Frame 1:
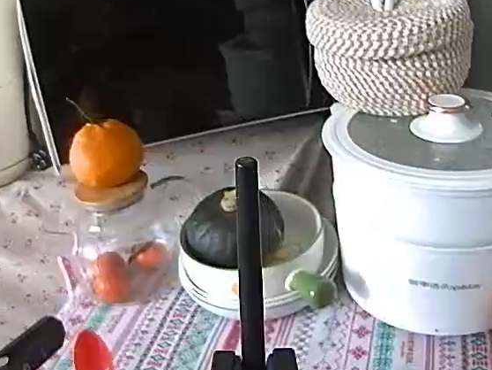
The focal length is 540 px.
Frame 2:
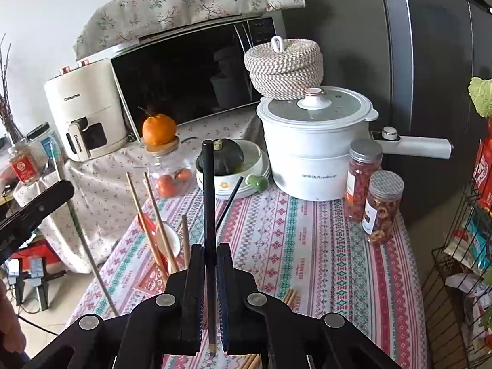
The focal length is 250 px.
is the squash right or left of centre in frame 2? left
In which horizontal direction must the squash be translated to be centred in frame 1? right
